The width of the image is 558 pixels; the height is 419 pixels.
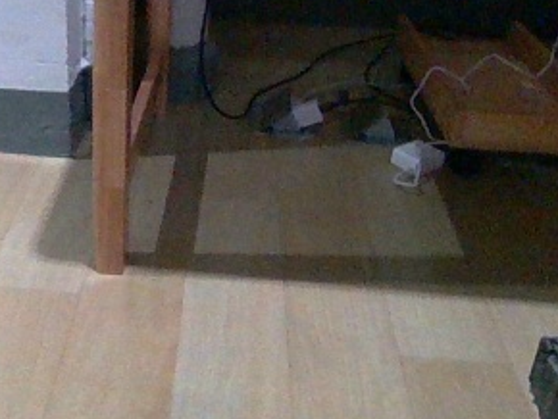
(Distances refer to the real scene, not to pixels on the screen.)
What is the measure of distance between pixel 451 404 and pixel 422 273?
233 millimetres

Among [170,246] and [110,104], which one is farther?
[170,246]

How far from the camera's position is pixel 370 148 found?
1315mm

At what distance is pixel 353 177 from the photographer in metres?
1.221

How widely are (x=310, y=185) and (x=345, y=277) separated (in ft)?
0.758

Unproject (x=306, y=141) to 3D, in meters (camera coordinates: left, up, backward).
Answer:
(-0.044, 0.115, -1.318)

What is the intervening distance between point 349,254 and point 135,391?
37.3 cm

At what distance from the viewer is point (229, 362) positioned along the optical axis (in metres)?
0.834

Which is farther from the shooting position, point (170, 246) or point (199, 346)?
point (170, 246)

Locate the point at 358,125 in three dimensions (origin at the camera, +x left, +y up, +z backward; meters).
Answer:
(-0.136, 0.147, -1.387)

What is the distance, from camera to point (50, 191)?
108.9 cm

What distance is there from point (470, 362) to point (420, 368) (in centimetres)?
6.1

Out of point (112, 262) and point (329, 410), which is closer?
point (329, 410)

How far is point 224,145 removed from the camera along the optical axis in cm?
127.0

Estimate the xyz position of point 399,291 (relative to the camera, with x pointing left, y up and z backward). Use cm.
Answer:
(-14.5, -10.1, -98.5)

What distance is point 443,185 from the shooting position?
1237 mm

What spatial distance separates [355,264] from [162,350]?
0.303 metres

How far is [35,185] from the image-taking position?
110.0cm

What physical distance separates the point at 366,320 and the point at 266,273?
0.138 m

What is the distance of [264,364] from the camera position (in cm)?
83.9

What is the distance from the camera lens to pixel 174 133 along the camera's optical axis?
4.214ft
